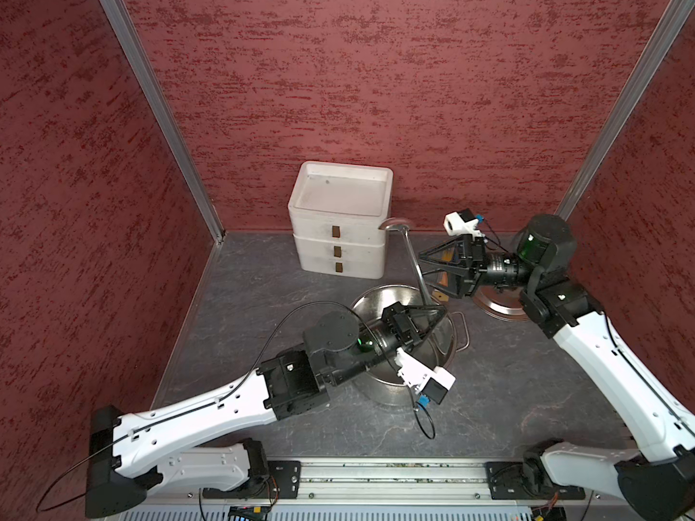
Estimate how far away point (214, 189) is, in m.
1.132
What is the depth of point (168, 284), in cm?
96.7
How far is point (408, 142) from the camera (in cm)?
99.4
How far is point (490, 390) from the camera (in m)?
0.886
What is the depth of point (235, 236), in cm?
123.2
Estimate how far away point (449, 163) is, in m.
1.050
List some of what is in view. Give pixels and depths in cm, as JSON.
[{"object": "white three-drawer organizer", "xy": [338, 213], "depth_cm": 94.3}]
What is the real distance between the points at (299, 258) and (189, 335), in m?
0.385
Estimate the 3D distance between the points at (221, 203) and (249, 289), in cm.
32.5
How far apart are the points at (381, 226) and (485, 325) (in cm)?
53.4
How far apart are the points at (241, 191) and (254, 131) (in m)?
0.231
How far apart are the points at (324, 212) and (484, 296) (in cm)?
54.6
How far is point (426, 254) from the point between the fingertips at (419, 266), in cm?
3.7
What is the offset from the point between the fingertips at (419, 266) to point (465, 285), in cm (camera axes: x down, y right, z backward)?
3.1, 7.1, 1.8
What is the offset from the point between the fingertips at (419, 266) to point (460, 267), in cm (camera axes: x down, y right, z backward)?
0.2, 5.3, 6.0
